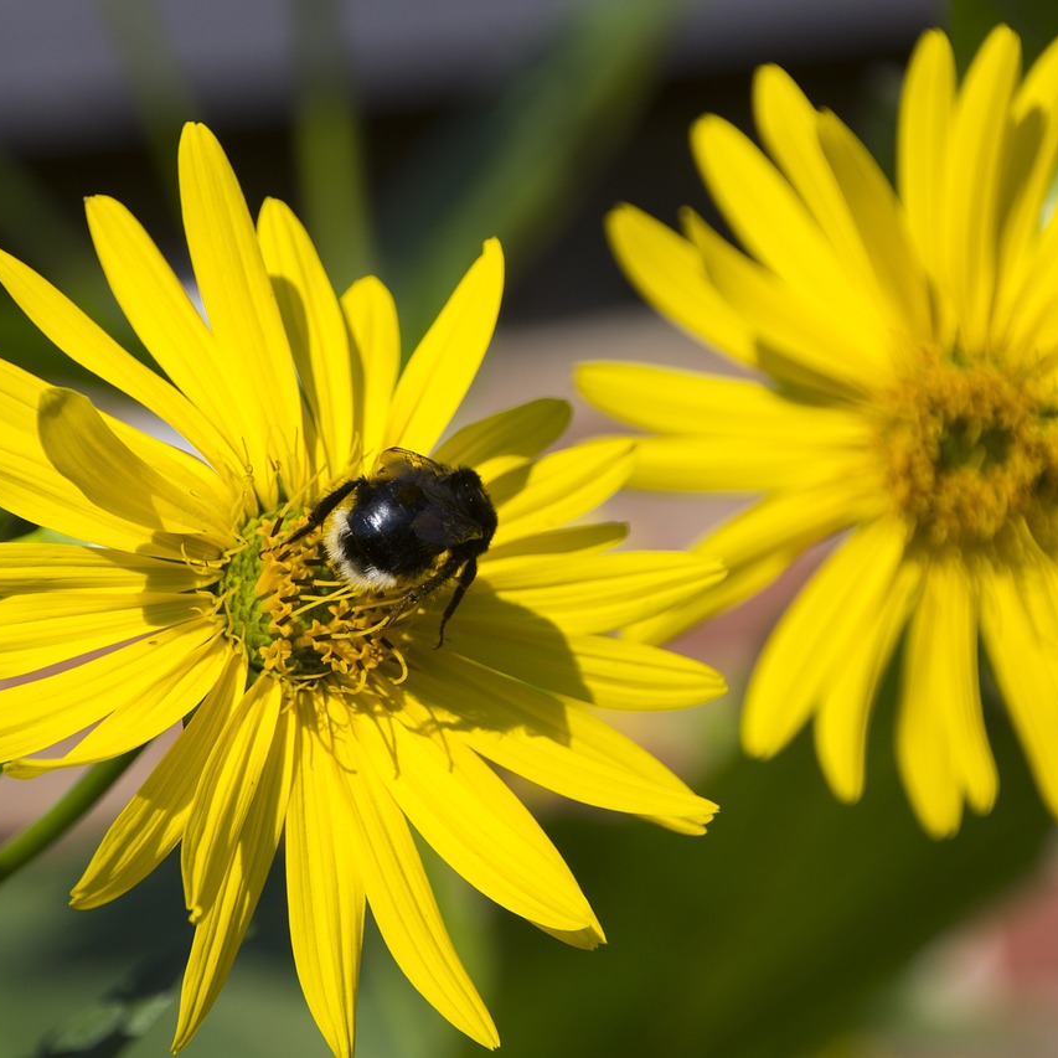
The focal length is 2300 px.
Pick the farther one: the yellow disc floret at column 975, row 454 or the green stem at column 24, row 846. yellow disc floret
Judging by the image, how wide do you think the yellow disc floret at column 975, row 454 is in centimetres? 1.8
Based on this photo, what's the distance between the green stem at column 24, row 846 and the flower petal at column 11, row 633 in centimetres? 1.8
Okay, and how long is the yellow petal at column 240, row 306 in centimetres? 3.2
